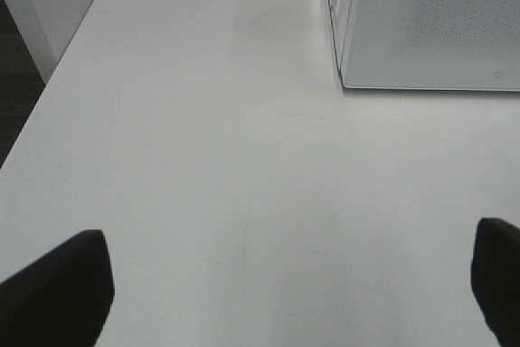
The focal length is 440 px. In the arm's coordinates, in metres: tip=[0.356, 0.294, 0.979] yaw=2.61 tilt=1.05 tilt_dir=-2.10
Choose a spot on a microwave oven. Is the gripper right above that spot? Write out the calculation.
Microwave oven: pixel (461, 19)
Spot straight below the gripper: below the image
Offset right in the image ≈ 0.183 m
Offset up in the image ≈ 0.332 m
Image right, in the arm's axes = (cos(yaw), sin(yaw)) = (cos(2.61), sin(2.61)) = (-0.862, 0.507)
Image up, in the arm's axes = (-sin(yaw), cos(yaw)) = (-0.507, -0.862)
Move = offset right × image right + offset up × image up = 0.183 × (-0.862, 0.507) + 0.332 × (-0.507, -0.862) = (-0.326, -0.193) m
Goal = tip + move = (0.356, 0.294) + (-0.326, -0.193) = (0.030, 0.101) m
Length of the move = √((-0.326)² + (-0.193)²) = 0.379 m
Lined up (within 0.02 m)? 0.379 ≥ 0.02, so no
